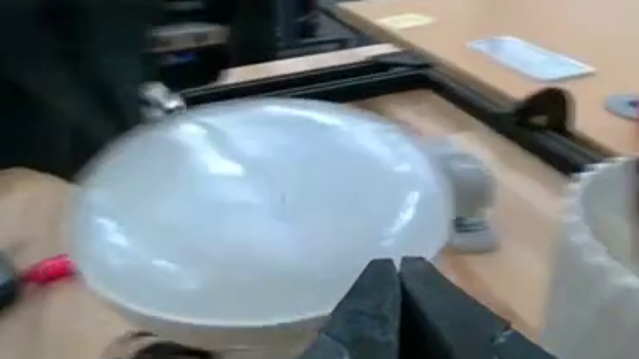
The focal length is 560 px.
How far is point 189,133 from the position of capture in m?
0.184

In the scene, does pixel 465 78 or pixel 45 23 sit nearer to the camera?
pixel 45 23

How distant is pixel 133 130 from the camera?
18.4cm

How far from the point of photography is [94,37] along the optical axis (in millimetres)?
199

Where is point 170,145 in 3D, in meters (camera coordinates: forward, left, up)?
(0.180, 0.047, 0.010)

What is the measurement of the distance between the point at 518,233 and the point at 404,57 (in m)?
0.343

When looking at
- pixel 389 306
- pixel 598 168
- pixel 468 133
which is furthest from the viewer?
pixel 468 133

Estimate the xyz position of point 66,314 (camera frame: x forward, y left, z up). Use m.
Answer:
(0.350, 0.155, -0.084)

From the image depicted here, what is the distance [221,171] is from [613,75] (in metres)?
0.631

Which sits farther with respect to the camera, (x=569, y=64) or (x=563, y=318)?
(x=569, y=64)

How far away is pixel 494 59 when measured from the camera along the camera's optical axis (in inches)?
28.83

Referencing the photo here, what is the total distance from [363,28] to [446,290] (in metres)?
0.914

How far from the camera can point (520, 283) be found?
1.131 ft

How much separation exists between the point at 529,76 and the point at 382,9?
406 mm

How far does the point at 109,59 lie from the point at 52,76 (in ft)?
0.069

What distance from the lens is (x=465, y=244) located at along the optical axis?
0.377 metres

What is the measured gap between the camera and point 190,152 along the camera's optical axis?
0.179 metres

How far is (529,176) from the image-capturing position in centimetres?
46.0

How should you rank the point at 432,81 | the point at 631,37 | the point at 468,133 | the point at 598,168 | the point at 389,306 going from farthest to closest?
the point at 631,37 → the point at 432,81 → the point at 468,133 → the point at 598,168 → the point at 389,306

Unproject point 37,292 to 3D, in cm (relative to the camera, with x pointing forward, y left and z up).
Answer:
(37.2, 18.3, -7.4)

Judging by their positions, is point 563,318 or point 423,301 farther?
point 563,318

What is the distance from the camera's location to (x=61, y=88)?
183mm

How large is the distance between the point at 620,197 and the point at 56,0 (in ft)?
0.744
